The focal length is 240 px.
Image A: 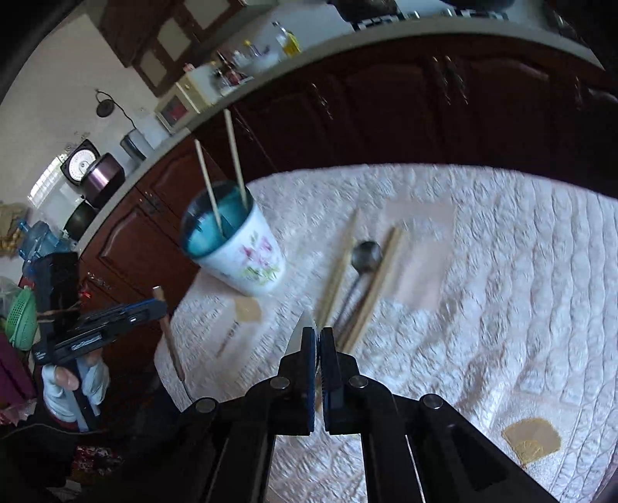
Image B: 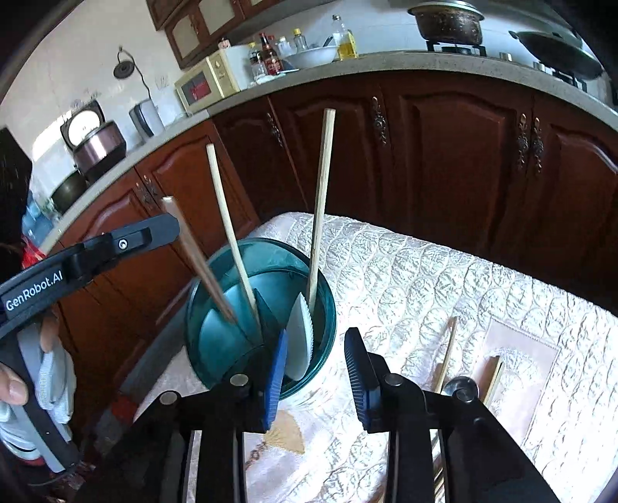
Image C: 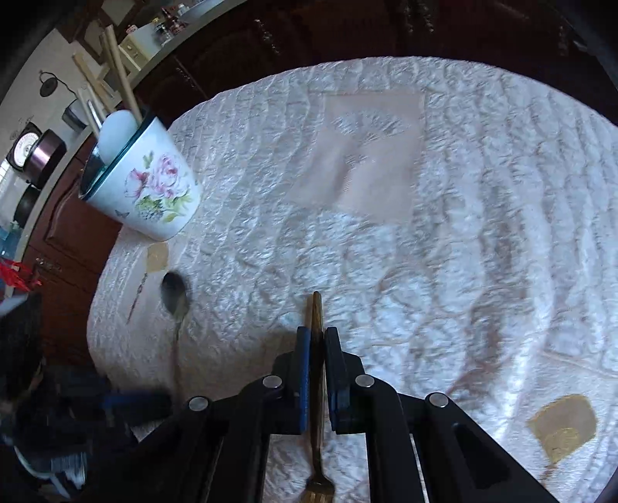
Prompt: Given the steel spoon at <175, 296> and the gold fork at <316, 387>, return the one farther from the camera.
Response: My answer is the steel spoon.

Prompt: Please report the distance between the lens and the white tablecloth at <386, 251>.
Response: Roughly 13.8cm.

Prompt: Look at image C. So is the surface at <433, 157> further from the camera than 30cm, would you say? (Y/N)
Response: N

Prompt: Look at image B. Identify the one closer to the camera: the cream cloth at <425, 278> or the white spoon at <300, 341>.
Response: Closer: the white spoon

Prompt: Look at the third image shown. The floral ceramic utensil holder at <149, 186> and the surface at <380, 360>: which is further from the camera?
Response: That would be the floral ceramic utensil holder at <149, 186>.

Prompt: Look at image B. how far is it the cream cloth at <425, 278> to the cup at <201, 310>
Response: Roughly 22.7cm.

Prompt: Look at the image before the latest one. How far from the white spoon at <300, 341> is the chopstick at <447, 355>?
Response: Close to 16.9cm.

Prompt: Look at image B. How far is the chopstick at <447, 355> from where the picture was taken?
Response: It's roughly 20.7cm from the lens.

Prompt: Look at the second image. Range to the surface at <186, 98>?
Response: Roughly 101.7cm from the viewpoint.

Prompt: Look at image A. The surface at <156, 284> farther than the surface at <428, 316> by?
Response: 82.0cm more distance.

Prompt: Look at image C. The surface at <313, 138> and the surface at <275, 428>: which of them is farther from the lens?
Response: The surface at <313, 138>.

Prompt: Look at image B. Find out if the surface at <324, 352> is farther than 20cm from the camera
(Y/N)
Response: N

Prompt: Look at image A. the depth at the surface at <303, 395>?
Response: Estimated at 7.4cm.

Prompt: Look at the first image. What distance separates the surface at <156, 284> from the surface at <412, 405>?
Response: About 127.5cm apart.

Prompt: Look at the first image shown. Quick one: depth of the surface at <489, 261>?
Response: Roughly 21.1cm from the viewpoint.

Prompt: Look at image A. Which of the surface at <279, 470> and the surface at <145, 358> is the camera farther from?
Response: It would be the surface at <145, 358>.

